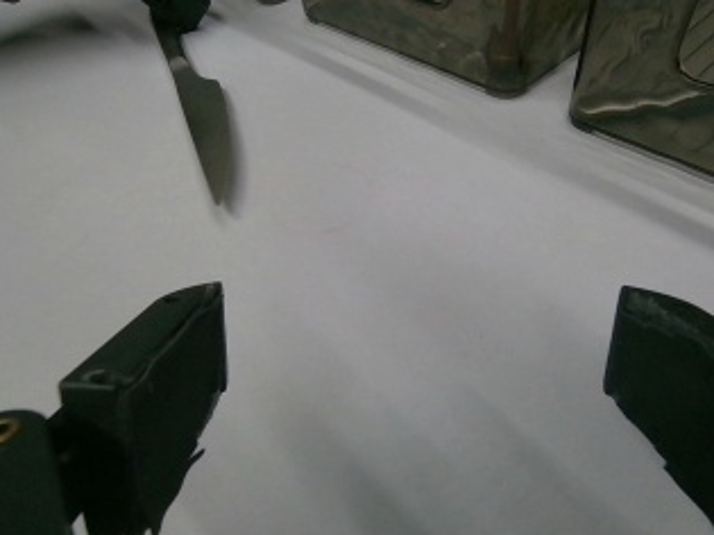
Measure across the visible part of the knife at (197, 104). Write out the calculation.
Actual span: about 2.0 cm
Edges: (182, 110), (223, 96)
Span in pixels = sqrt((223 - 182)^2 + (110 - 96)^2) = 43 px
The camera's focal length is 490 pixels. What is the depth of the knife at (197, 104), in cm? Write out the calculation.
Distance from the camera = focal length * actual span / span in pixels = 490 * 2.0 / 43 = 22.8 cm
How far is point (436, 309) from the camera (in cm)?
14.8
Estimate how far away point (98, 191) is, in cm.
20.7
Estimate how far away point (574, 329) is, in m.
0.137
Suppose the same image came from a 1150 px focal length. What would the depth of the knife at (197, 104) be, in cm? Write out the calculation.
Distance from the camera = focal length * actual span / span in pixels = 1150 * 2.0 / 43 = 53.5 cm
